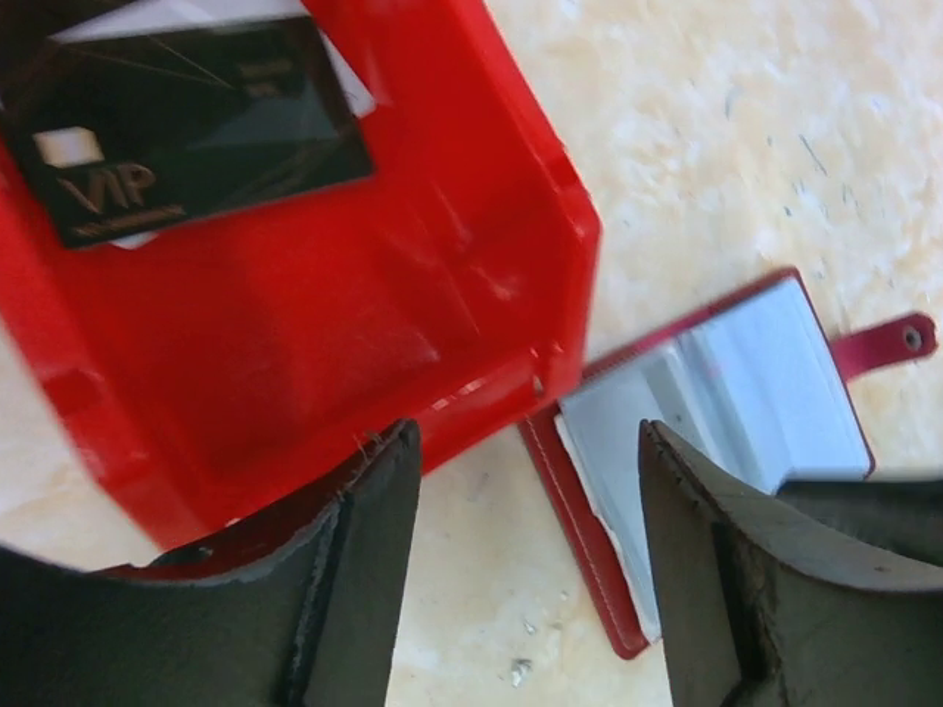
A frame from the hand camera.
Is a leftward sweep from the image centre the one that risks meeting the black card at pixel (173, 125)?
Yes.
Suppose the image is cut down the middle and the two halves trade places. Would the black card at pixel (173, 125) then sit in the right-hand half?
Yes.
